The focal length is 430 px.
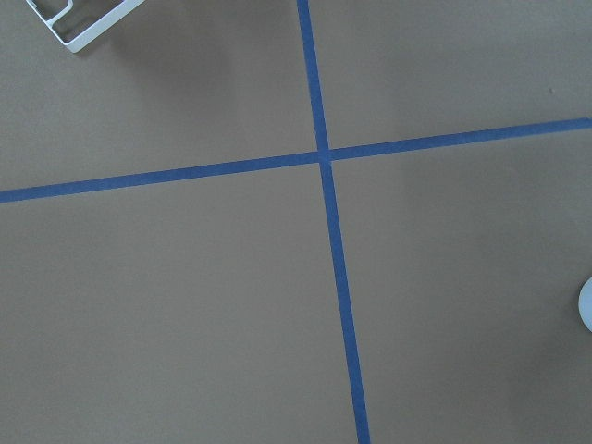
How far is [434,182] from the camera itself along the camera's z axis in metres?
0.368

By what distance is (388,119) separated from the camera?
372 millimetres

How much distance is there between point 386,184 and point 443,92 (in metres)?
0.096

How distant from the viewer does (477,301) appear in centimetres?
36.1

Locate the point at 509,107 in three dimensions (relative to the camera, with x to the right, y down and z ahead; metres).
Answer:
(0.185, -0.102, 0.374)

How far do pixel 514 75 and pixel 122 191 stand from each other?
35.4 cm

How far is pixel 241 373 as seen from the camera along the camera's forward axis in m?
0.355

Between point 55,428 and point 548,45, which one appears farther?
point 548,45

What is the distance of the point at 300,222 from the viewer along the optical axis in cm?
36.5

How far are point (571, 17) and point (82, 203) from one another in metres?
0.459

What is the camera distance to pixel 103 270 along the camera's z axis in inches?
14.20

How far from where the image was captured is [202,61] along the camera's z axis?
0.375 m

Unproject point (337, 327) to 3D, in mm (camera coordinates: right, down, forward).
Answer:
(34, 86, 358)

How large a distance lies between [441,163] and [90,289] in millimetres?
316

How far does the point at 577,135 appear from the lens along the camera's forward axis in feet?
1.222

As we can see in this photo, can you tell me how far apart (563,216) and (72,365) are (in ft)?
1.415

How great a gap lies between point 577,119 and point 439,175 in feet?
0.433

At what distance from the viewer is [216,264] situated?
1.187 ft

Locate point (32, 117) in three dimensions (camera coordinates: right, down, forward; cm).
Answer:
(-22.8, -9.2, 37.1)
